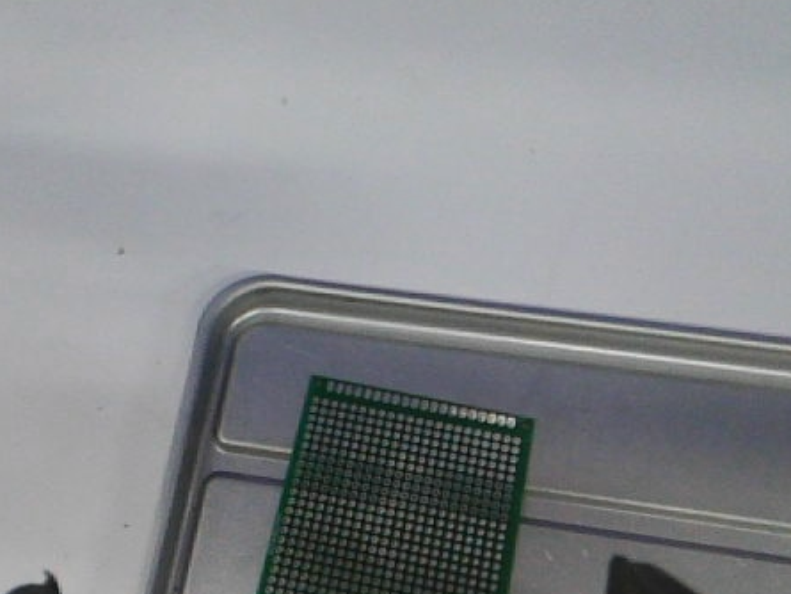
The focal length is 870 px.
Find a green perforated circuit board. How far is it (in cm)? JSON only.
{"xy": [388, 564], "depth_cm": 22.0}
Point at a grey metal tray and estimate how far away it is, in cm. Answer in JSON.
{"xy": [720, 457], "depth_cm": 22.6}
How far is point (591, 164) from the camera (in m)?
0.260
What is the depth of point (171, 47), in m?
0.281
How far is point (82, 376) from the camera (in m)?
0.244
